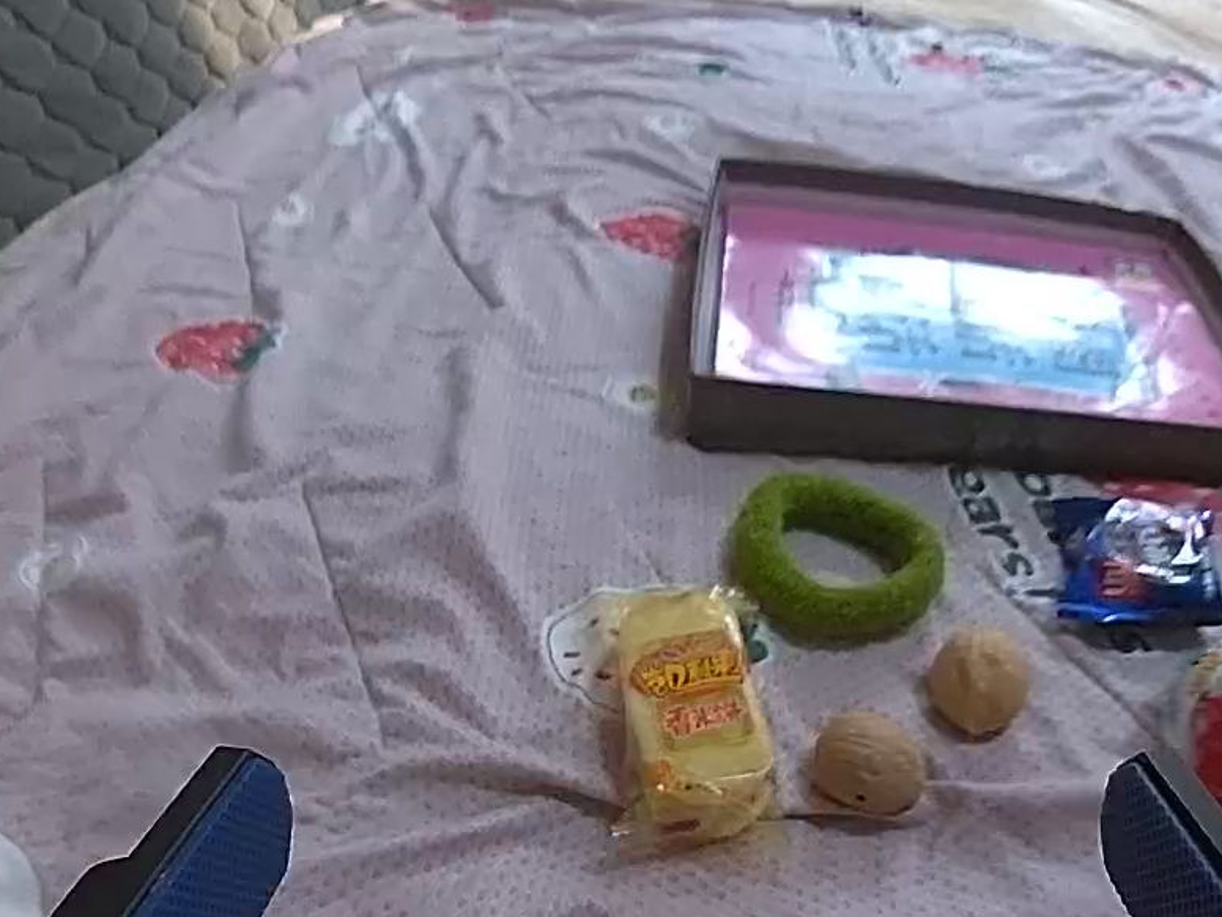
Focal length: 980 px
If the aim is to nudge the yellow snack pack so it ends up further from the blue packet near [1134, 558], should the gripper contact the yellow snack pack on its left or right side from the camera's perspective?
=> right
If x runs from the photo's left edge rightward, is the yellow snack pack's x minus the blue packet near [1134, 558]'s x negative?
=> yes
